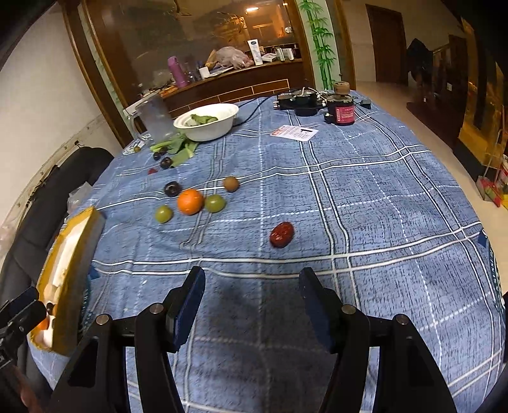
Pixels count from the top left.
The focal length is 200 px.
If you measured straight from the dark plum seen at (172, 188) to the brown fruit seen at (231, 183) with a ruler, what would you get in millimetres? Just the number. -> 106
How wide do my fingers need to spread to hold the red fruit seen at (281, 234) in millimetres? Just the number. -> 29
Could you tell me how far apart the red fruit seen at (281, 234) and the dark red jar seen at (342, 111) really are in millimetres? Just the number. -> 297
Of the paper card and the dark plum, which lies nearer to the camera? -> dark plum
